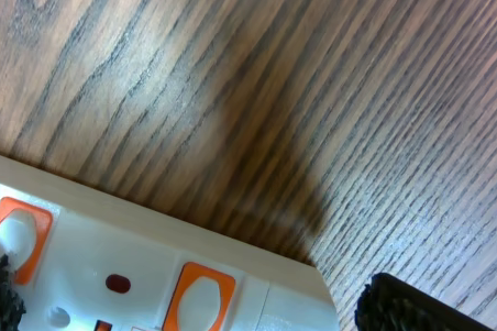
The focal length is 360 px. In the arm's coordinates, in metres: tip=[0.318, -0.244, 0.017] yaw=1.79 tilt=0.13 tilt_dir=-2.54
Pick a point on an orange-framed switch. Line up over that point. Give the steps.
Orange-framed switch: at (201, 299)
Where the gripper would land: (195, 283)
Gap right in the picture: about 0.002 m
Gap up in the picture: about -0.006 m
Picture right, in the arm's axes = (cos(yaw), sin(yaw)) = (cos(1.79), sin(1.79)) = (-0.217, 0.976)
Picture up, in the arm's axes = (-sin(yaw), cos(yaw)) = (-0.976, -0.217)
Move = gap right * picture right + gap up * picture up = 0.002 * (-0.217, 0.976) + (-0.006) * (-0.976, -0.217) = (0.005, 0.003) m
Target = tip + move = (0.318, -0.244) + (0.005, 0.003) = (0.323, -0.241) m
Length of the move = sqrt(0.005^2 + 0.003^2) = 0.006 m
Already lined up (within 0.02 m)? 0.006 < 0.02, so yes
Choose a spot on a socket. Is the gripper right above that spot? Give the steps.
Socket: at (288, 304)
Where the gripper would land: (195, 283)
Gap right in the picture: about 0.026 m
Gap up in the picture: about -0.007 m
Picture right, in the arm's axes = (cos(yaw), sin(yaw)) = (cos(1.79), sin(1.79)) = (-0.217, 0.976)
Picture up, in the arm's axes = (-sin(yaw), cos(yaw)) = (-0.976, -0.217)
Move = gap right * picture right + gap up * picture up = 0.026 * (-0.217, 0.976) + (-0.007) * (-0.976, -0.217) = (0.001, 0.027) m
Target = tip + move = (0.318, -0.244) + (0.001, 0.027) = (0.319, -0.217) m
Length of the move = sqrt(0.001^2 + 0.027^2) = 0.027 m
Lined up (within 0.02 m)? 0.027 >= 0.02, so no
